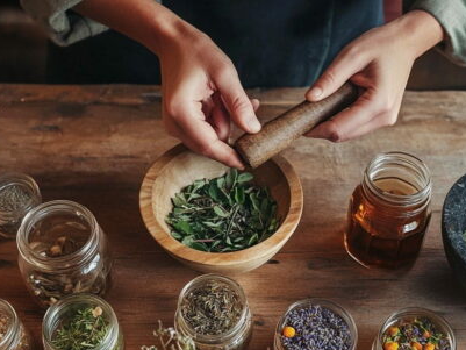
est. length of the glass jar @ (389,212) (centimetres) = 10.5
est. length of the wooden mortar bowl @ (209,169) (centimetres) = 14.6
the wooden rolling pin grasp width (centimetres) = 2.5
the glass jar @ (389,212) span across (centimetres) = 7.2
